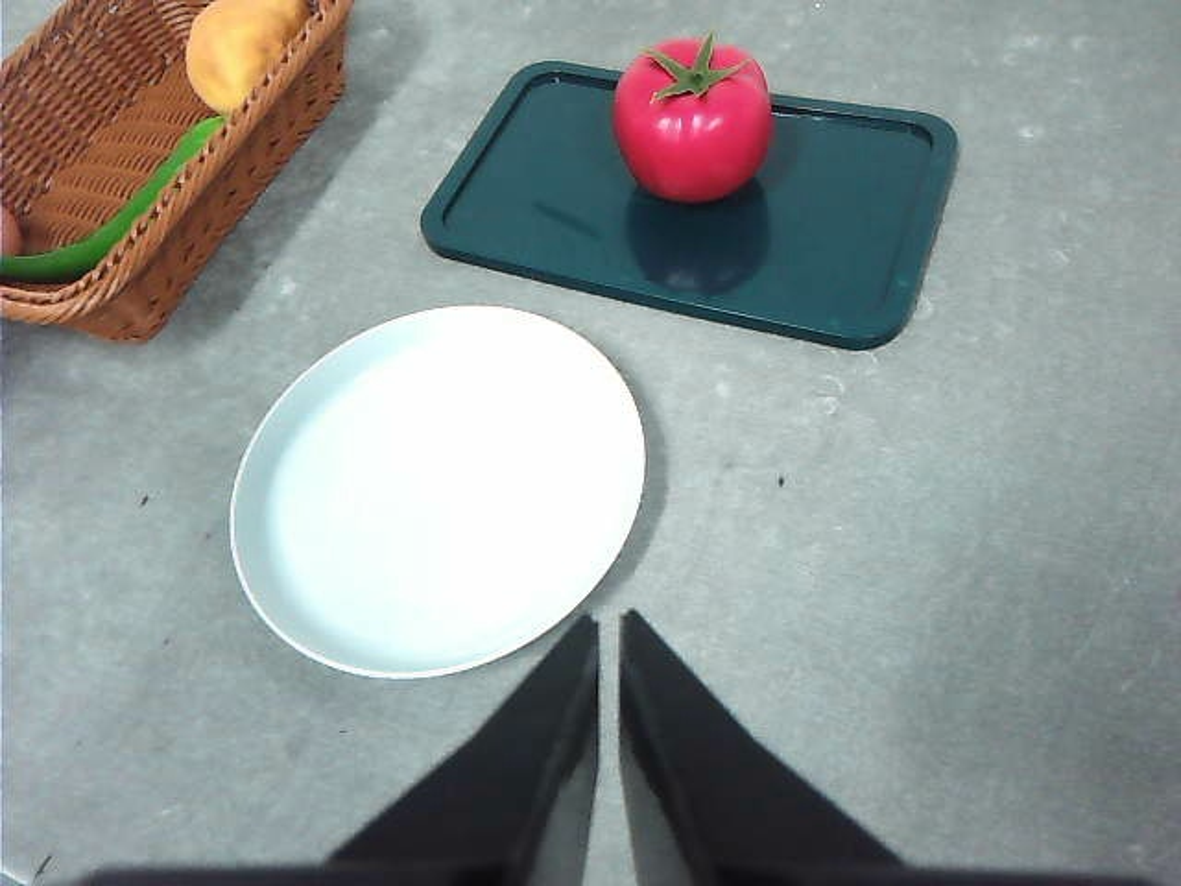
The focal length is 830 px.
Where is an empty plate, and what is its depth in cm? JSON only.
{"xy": [440, 484], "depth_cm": 38.1}
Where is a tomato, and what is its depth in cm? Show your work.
Position in the image: (692, 120)
Edges: (692, 39), (692, 202)
Apparent size = 202 - 39 = 163 px
Real size ≈ 7.9 cm
Distance from the camera = focal length * real size / apparent size = 830 * 7.9 / 163 = 40.2 cm
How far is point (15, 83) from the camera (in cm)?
50.0
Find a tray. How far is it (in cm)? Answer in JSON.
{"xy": [831, 242], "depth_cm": 42.3}
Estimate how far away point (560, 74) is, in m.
0.52
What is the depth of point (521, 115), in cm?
50.9
